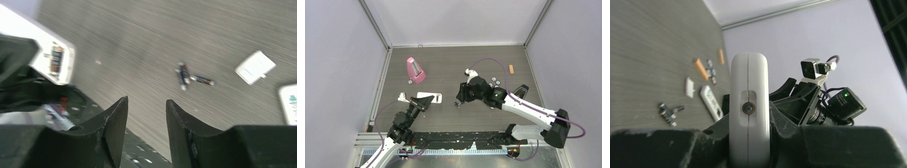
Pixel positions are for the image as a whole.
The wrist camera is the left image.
In this image, the small white cover located at x=254, y=67 sits on the gripper's right.
